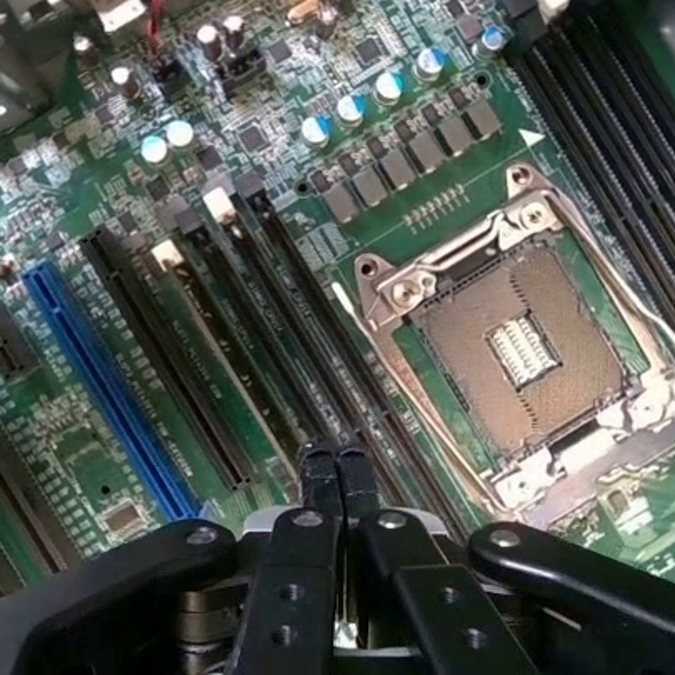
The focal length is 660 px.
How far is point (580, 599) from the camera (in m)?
0.090
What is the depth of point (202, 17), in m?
0.207
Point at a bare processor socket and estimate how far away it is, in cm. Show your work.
Location: (524, 347)
Opposite edges: (450, 236), (604, 462)
Size in pixels = sqrt((604 - 450)^2 + (462 - 236)^2) = 273 px
Real size: about 8.4 cm
Depth = focal length * real size / size in pixels = 660 * 8.4 / 273 = 20.3 cm
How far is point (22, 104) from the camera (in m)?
0.197
